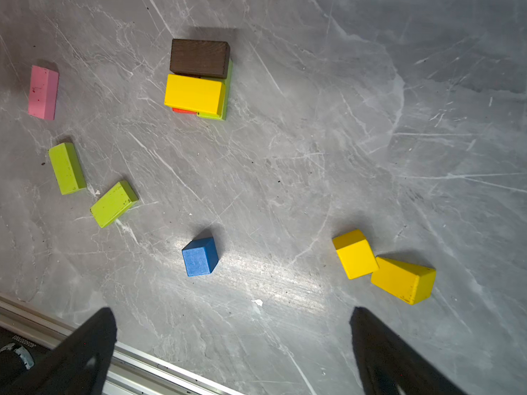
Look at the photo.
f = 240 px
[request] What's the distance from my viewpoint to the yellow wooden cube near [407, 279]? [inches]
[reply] 8.8
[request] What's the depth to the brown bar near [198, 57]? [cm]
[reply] 24.2
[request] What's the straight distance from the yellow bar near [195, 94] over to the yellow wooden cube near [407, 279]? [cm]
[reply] 26.5
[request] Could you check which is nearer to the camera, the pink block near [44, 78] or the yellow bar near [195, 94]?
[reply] yellow bar
